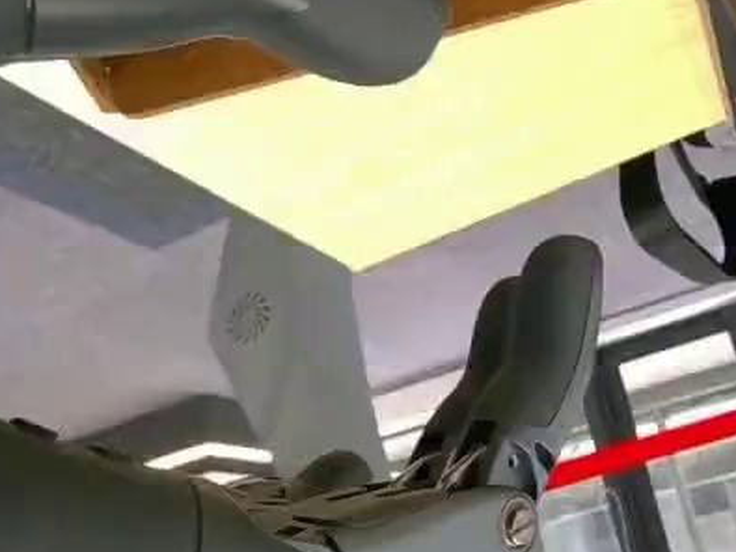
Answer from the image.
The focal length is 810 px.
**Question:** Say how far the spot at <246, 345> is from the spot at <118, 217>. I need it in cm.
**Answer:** about 63.3 centimetres

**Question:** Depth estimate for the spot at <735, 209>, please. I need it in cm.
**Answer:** about 115.8 centimetres

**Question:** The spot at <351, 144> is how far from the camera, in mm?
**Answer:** about 568 millimetres

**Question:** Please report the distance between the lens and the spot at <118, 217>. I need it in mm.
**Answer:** about 1884 millimetres

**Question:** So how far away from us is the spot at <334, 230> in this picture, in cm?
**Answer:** about 67.3 centimetres

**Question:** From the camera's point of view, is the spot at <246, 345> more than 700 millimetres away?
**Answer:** yes

